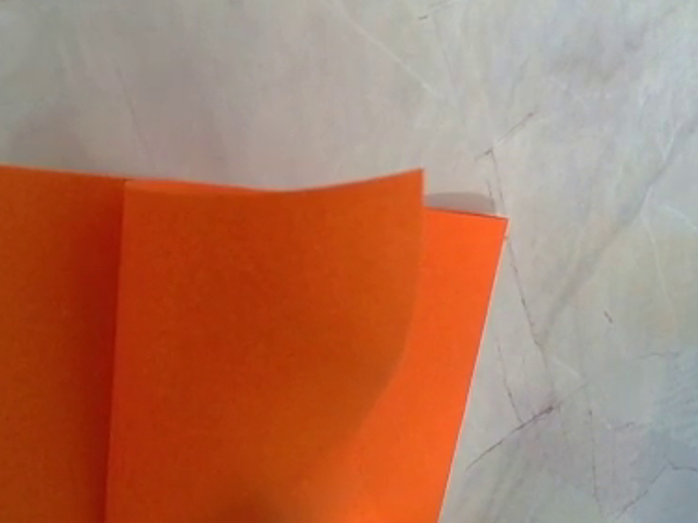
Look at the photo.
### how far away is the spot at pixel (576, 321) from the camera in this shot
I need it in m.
0.139

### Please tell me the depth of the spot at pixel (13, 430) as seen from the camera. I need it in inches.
2.4

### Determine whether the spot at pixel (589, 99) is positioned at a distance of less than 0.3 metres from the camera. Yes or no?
yes

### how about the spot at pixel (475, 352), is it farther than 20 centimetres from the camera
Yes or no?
no

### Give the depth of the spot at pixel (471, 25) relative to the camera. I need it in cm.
9.6

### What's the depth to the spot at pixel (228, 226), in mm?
73

